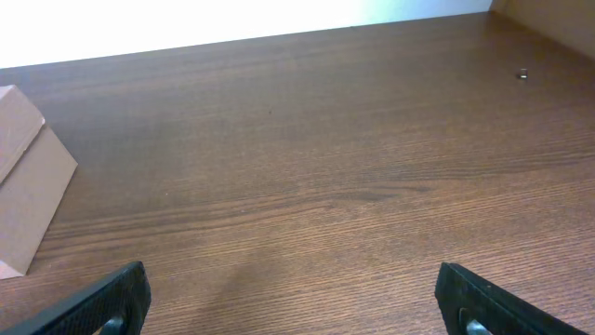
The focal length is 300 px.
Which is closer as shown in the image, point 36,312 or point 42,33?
point 36,312

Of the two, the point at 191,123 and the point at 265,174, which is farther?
the point at 191,123

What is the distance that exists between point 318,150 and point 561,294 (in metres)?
0.237

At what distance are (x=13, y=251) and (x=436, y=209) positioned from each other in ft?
1.181

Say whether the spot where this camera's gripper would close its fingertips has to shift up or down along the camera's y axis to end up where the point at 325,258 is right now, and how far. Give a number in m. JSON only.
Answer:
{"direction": "down", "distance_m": 0.041}

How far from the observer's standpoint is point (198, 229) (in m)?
0.273

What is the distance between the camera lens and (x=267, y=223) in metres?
0.274

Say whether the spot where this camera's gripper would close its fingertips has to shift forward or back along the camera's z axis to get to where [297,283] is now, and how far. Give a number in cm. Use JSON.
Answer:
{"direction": "forward", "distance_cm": 13.9}

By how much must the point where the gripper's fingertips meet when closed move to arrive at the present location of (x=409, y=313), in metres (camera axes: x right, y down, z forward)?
(0.083, 0.071, 0.121)

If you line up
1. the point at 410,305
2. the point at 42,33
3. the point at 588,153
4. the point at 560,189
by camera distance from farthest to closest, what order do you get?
1. the point at 42,33
2. the point at 588,153
3. the point at 560,189
4. the point at 410,305

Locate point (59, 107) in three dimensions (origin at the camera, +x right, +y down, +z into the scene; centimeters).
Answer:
(-33.9, -8.5, 42.9)

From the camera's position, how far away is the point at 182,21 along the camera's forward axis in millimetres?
531

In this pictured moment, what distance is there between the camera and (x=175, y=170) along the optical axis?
32.7 centimetres

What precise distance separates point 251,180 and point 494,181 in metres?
0.245

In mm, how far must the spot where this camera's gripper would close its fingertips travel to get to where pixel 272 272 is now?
156

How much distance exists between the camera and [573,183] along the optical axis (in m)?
0.294

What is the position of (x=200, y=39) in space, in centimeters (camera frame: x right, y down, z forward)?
(-17.5, -23.5, 55.8)

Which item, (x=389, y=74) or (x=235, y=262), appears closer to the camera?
(x=235, y=262)

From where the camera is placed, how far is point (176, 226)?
0.276m

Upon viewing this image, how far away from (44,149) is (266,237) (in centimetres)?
23.3

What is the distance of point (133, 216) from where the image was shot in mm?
286

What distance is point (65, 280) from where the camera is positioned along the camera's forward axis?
0.796ft

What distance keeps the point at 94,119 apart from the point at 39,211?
17.2 cm

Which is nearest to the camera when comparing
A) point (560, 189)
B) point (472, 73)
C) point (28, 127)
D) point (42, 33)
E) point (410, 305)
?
point (410, 305)

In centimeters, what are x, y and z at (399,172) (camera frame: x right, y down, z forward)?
(10.9, 0.6, 31.4)

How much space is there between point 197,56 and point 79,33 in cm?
20.1

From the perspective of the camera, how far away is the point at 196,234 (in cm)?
27.0
